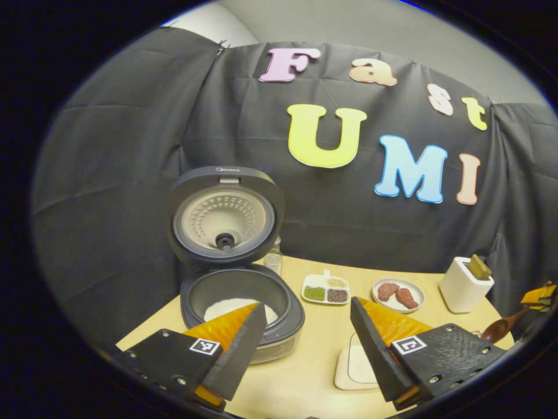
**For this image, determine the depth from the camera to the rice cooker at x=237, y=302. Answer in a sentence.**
The camera is separated from the rice cooker at x=237, y=302 by 44.0 cm.

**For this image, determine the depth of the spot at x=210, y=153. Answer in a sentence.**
The camera is separated from the spot at x=210, y=153 by 86.5 cm.

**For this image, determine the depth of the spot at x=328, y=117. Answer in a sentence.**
The camera is separated from the spot at x=328, y=117 by 73.6 cm.

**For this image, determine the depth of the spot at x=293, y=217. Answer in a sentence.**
The camera is separated from the spot at x=293, y=217 by 84.8 cm.

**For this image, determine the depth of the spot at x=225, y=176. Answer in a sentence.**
The camera is separated from the spot at x=225, y=176 by 30.3 cm.

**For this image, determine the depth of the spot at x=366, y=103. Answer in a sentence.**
The camera is separated from the spot at x=366, y=103 by 68.5 cm.

